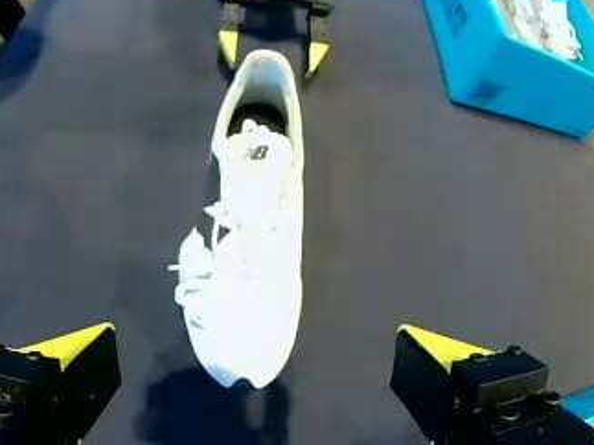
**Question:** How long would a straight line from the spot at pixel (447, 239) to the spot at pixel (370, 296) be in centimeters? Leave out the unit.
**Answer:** 11.8

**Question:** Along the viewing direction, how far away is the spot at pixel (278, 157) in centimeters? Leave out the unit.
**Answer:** 30.1

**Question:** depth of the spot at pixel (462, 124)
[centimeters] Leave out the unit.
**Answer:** 48.6

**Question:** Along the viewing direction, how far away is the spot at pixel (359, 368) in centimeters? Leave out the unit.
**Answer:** 35.9

